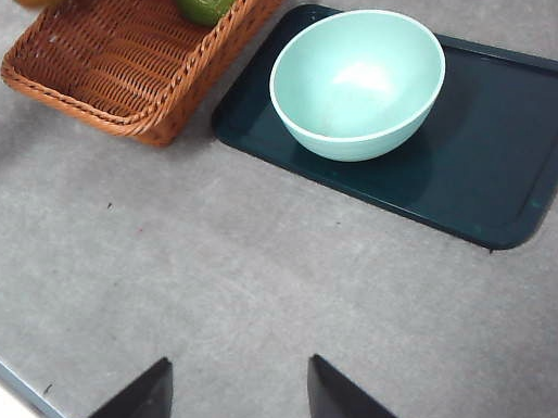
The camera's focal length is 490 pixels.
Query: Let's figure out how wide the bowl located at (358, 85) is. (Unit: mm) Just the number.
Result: 120
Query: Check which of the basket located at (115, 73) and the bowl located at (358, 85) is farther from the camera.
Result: basket
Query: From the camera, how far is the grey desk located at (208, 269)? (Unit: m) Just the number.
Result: 0.376
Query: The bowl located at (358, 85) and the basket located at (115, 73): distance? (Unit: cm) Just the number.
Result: 23.9
